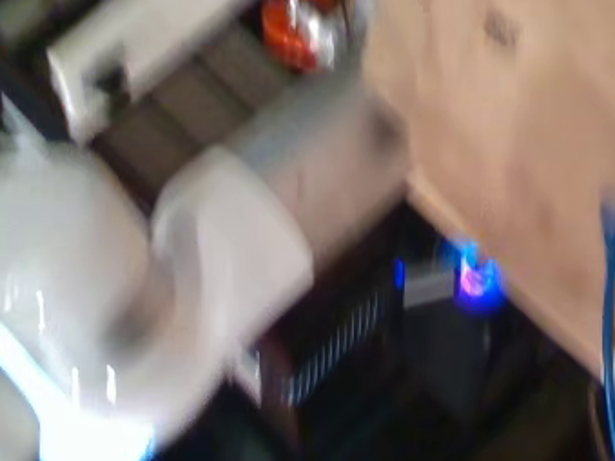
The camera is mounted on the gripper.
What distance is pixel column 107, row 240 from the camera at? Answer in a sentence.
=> From where the picture was taken, pixel column 107, row 240 is about 629 mm away.
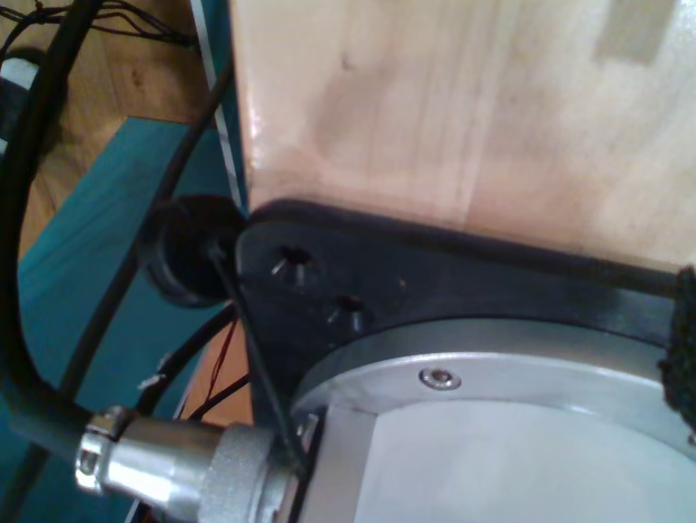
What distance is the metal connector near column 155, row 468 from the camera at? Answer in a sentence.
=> From where the picture was taken, the metal connector near column 155, row 468 is about 150 mm away.
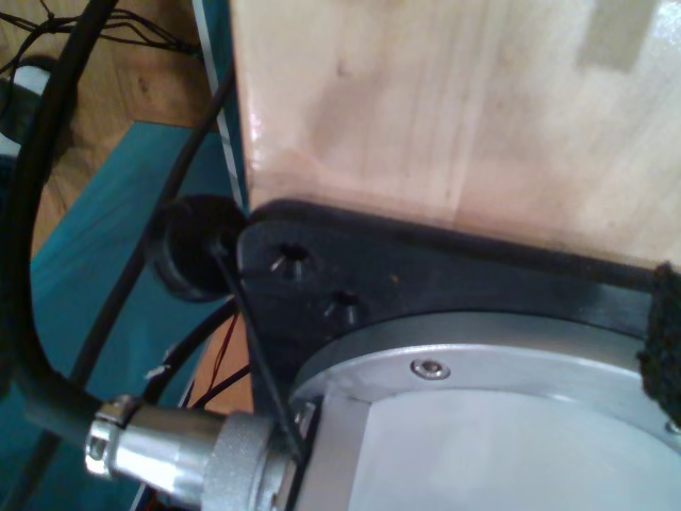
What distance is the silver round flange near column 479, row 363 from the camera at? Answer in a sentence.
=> From where the picture was taken, the silver round flange near column 479, row 363 is about 133 mm away.
